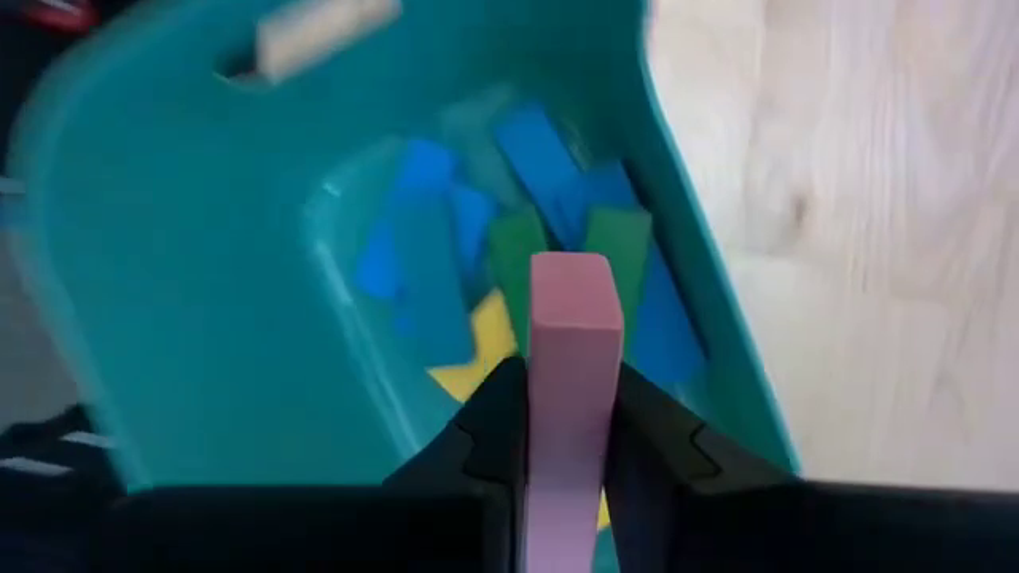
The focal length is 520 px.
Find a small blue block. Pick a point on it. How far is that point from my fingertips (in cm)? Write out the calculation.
Where the fingertips would meet: at (562, 376), depth ≈ 10.9 cm
Small blue block: at (532, 145), depth ≈ 23.3 cm
Forward = object depth - fingertip depth = 23.3 - 10.9 = 12.4 cm
Right of the fingertips ≈ -0.2 cm
Down from the fingertips ≈ -8.4 cm
Total distance = √(forward² + right² + down²) = √(12.4² + (-0.2)² + (-8.4)²) = 15.0 cm
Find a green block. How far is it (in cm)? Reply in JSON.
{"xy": [518, 239], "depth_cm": 22.7}
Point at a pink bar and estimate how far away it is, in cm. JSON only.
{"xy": [575, 300], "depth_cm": 8.2}
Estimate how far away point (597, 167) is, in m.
0.23
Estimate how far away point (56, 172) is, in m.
0.15
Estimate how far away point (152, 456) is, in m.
0.16
